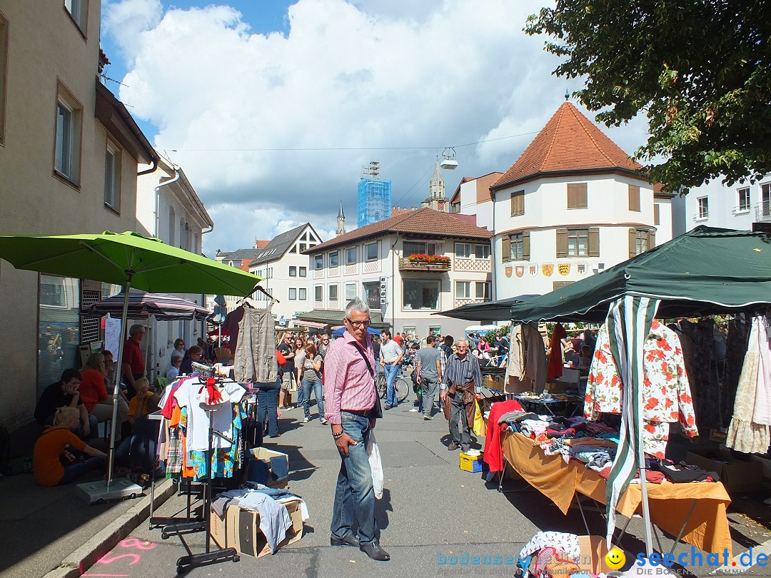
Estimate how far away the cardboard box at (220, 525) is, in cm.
494.5
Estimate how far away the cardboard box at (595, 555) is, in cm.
424.6
